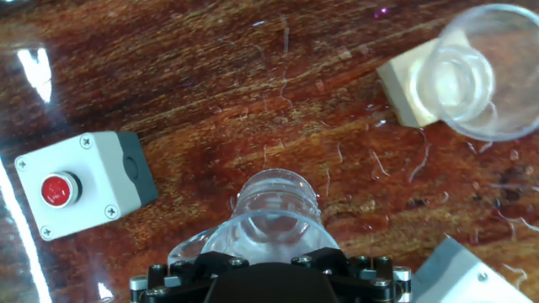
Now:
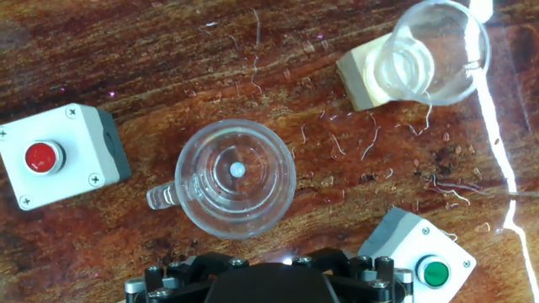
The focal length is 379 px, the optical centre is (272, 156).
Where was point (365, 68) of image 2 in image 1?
[408, 81]
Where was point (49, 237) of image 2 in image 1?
[81, 256]
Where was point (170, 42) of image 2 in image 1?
[193, 56]
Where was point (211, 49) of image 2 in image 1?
[236, 61]
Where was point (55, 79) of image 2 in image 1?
[81, 99]
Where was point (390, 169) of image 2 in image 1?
[444, 193]
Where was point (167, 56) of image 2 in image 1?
[190, 71]
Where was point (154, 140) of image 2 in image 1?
[180, 160]
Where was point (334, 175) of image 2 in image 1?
[376, 199]
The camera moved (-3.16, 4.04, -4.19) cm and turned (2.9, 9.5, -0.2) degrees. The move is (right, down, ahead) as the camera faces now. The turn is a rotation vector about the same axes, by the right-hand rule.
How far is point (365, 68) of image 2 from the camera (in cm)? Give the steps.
Same point in image 1: (408, 81)
Lens distortion: small
Corrected for the turn = (408, 81) rotated by (-2.9, -9.5, 0.2) degrees = (340, 104)
Parallax in y = 104 - 68 = 36 px
Pixels from centre = 104 - 156 = -52 px
Depth = (focal length × move down - pixels from centre × move ahead) / parallax = (379 × 4.04 - (-52) × (-4.19)) / 36 = (1531.16 - 217.88) / 36 = 1313.28 / 36 = 36.5 cm
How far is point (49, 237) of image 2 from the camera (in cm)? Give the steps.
Same point in image 1: (81, 256)
Lens distortion: small
Corrected for the turn = (81, 256) rotated by (-2.9, -9.5, 0.2) degrees = (-10, 288)
Parallax in x = -10 - 49 = -59 px
Pixels from centre = -10 - 272 = -282 px
Depth = (focal length × move right - pixels from centre × move ahead) / parallax = (379 × (-3.16) - (-282) × (-4.19)) / (-59) = (-1197.64 - 1181.58) / (-59) = -2379.22 / (-59) = 40.3 cm
